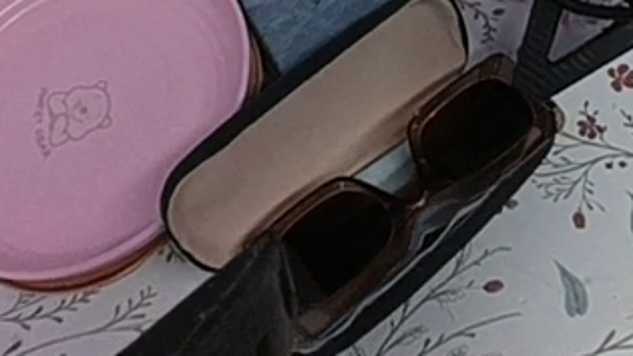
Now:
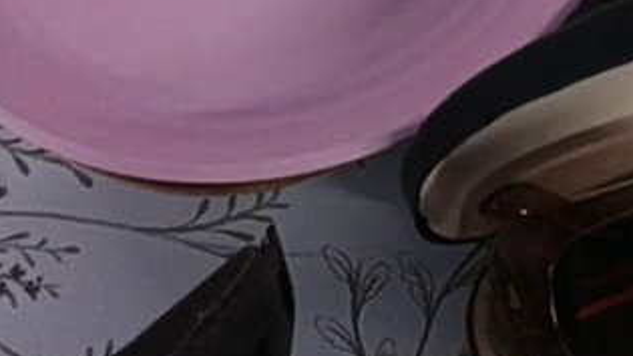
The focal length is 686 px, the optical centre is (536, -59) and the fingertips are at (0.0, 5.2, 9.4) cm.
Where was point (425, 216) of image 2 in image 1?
[193, 256]
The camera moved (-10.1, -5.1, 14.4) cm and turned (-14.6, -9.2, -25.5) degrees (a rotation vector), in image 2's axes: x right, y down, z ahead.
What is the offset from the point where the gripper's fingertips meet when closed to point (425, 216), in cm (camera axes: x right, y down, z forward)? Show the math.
In image 1: (193, 256)
Lens distortion: too large to triangulate
Depth by eye ≈ 11.4 cm
Right of the camera ≈ -2.0 cm
Down from the camera ≈ 4.9 cm
Offset = (right, down, depth) − fingertips = (-2.0, 4.9, 11.4) − (0.0, 5.2, 9.4) = (-2.0, -0.3, 2.0) cm
Between the fingers? no
